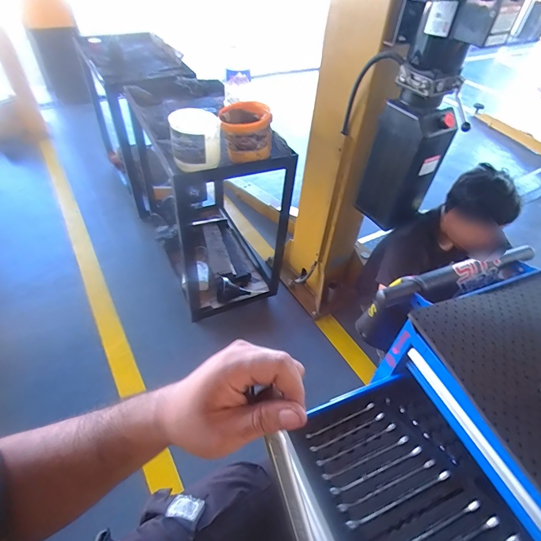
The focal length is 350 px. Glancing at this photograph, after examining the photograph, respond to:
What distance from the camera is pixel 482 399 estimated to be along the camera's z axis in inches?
20.43

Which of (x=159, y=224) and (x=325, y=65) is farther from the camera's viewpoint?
(x=159, y=224)

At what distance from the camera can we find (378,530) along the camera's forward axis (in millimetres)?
539

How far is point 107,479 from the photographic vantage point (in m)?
0.31

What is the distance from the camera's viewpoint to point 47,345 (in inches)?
65.32

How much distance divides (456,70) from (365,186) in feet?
1.46

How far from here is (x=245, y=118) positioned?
1.38m

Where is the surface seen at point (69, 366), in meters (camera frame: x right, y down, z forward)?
(-0.958, 0.459, 1.659)

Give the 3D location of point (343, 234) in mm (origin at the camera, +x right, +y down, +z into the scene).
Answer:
(356, -178, 1690)

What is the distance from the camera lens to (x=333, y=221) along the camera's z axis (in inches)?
64.08

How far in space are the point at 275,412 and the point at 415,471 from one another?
19.57 inches

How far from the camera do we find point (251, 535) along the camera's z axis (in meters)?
0.56

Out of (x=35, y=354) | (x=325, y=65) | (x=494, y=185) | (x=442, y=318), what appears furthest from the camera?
(x=35, y=354)

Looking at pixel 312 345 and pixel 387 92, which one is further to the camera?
pixel 312 345

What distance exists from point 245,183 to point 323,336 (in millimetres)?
1460

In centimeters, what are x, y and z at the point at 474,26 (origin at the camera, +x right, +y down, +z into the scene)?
(53.8, -64.3, 91.1)

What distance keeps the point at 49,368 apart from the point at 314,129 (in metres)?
1.65

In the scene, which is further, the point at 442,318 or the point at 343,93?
the point at 343,93

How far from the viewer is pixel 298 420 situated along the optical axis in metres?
0.24

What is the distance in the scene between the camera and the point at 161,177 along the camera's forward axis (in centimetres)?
240.2

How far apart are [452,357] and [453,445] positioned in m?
0.21

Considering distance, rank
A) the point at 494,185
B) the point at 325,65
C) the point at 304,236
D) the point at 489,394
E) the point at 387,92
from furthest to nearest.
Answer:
the point at 304,236 > the point at 325,65 > the point at 387,92 > the point at 494,185 > the point at 489,394

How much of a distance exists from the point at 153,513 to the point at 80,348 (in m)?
1.42
